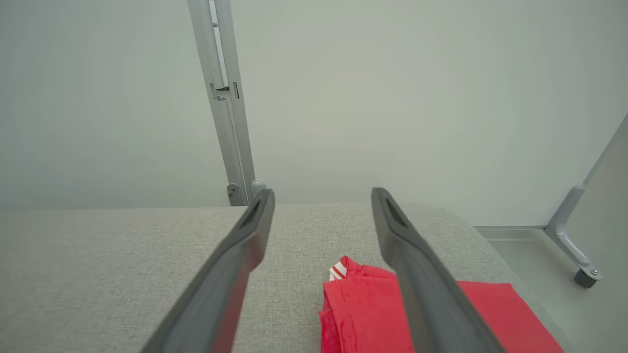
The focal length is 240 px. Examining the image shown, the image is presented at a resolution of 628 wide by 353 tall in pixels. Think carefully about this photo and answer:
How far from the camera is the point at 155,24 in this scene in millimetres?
478

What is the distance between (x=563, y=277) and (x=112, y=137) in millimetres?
1358

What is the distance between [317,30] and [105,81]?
48.7 cm

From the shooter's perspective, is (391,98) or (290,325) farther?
(391,98)

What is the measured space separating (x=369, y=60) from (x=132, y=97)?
548mm

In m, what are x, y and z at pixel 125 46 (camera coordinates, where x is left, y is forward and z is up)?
(0.398, 0.495, 0.271)

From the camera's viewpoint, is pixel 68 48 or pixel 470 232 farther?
pixel 68 48

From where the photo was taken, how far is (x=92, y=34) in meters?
0.480

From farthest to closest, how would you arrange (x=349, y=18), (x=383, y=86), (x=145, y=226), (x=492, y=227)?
(x=492, y=227), (x=383, y=86), (x=349, y=18), (x=145, y=226)

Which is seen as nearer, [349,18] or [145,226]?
[145,226]

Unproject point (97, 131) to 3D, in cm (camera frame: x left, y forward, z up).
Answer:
(53.8, 58.6, 10.8)

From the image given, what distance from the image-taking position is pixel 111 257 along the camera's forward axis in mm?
290

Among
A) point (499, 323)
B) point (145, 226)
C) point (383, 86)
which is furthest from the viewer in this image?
point (383, 86)

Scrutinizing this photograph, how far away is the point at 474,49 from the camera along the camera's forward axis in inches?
20.52

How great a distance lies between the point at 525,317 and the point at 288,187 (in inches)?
22.10

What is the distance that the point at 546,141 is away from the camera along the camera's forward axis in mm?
639

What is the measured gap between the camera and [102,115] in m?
0.566

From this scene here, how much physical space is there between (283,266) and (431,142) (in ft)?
1.738

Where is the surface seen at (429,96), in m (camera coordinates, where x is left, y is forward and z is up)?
(-0.275, 0.573, 0.188)

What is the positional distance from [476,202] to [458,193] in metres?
0.075

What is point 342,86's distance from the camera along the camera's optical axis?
558 millimetres

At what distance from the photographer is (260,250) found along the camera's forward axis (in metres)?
0.085

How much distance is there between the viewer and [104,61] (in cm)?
50.7
